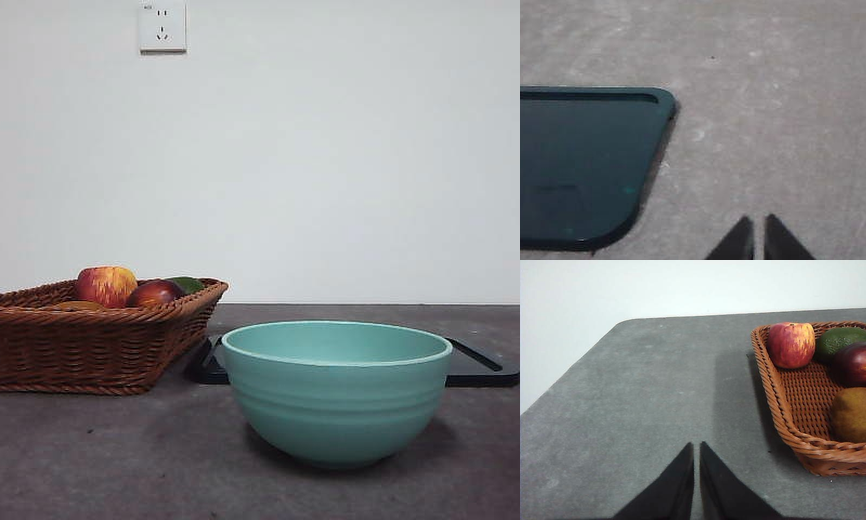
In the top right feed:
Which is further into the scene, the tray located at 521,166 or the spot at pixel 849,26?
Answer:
spot at pixel 849,26
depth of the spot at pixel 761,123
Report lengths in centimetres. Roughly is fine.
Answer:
36
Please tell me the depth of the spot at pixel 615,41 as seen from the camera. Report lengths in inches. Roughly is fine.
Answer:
20
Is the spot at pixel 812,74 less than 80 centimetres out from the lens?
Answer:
Yes.
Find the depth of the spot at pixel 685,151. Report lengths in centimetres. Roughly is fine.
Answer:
34
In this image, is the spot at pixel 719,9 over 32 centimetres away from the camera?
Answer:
Yes.
